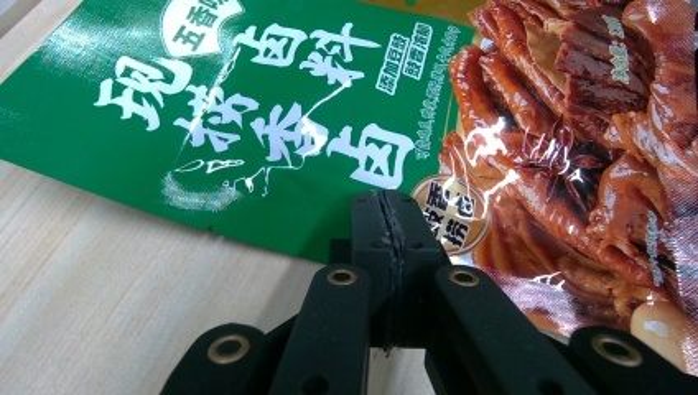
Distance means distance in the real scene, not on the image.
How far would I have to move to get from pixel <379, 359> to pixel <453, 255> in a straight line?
roughly 3.8 centimeters
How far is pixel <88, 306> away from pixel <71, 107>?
I get 5.9 centimeters.
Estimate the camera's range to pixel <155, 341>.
Close to 10.1 centimeters.
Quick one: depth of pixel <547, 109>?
Around 12.7 centimeters.
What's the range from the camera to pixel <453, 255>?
The camera is 11.0 centimeters from pixel <453, 255>.
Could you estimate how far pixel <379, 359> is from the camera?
Maybe 10.4 centimeters.
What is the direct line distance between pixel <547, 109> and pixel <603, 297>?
I'd say 6.5 centimeters.
